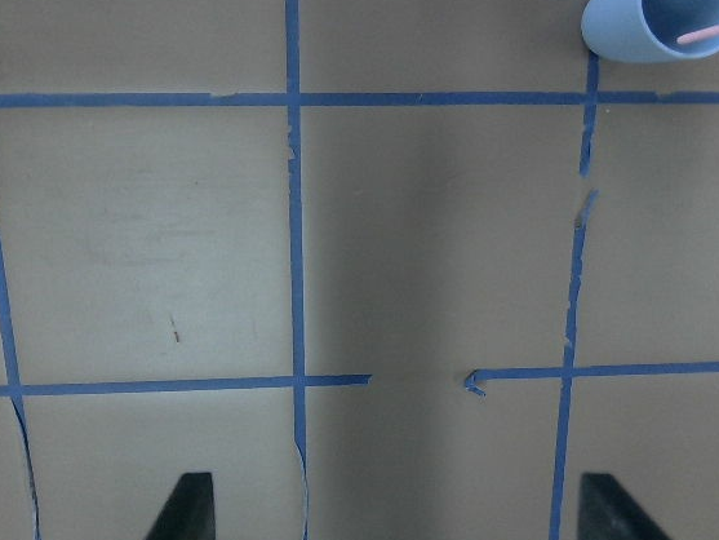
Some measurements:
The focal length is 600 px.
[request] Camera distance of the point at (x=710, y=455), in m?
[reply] Looks like 0.578 m.
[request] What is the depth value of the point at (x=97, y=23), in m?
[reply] That's 0.447 m.
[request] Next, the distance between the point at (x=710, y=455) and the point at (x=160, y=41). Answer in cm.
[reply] Somewhere around 61.4 cm.
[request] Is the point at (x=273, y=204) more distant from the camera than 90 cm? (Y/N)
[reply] N
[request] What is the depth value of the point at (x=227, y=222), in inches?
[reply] It's about 19.2 in away.
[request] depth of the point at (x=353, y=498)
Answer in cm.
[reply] Looks like 55.5 cm.
